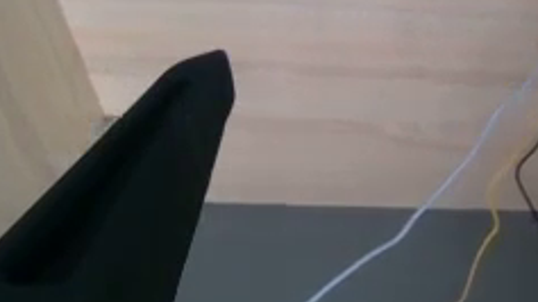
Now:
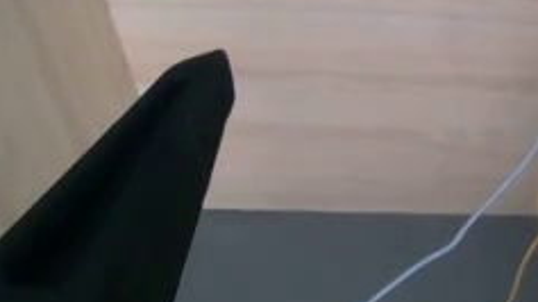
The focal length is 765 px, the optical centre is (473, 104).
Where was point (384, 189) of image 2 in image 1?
[342, 183]
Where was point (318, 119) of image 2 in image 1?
[273, 111]
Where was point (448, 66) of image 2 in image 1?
[399, 60]
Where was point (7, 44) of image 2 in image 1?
out of view
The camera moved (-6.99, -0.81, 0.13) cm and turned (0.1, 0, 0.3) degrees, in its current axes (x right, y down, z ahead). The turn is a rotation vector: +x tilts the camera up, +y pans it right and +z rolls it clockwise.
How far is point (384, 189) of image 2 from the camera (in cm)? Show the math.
In image 1: (342, 183)
Lens distortion: small
Without the rotation = (342, 183) rotated by (-0.1, 0, -0.3) degrees = (342, 185)
Parallax in x = 342 - 384 = -42 px
Pixels from centre = 342 - 473 = -131 px
Depth = (focal length * move right - pixels from centre * move ahead) / parallax = (765 * (-6.99) - (-131) * 0.13) / (-42) = (-5347.35 - (-17.03)) / (-42) = -5330.32 / (-42) = 126.9 cm
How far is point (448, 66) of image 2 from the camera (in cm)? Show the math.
In image 1: (399, 60)
Lens distortion: small
Without the rotation = (399, 60) rotated by (-0.1, 0, -0.3) degrees = (399, 62)
Parallax in x = 399 - 448 = -49 px
Pixels from centre = 399 - 473 = -74 px
Depth = (focal length * move right - pixels from centre * move ahead) / parallax = (765 * (-6.99) - (-74) * 0.13) / (-49) = (-5347.35 - (-9.62)) / (-49) = -5337.73 / (-49) = 108.9 cm
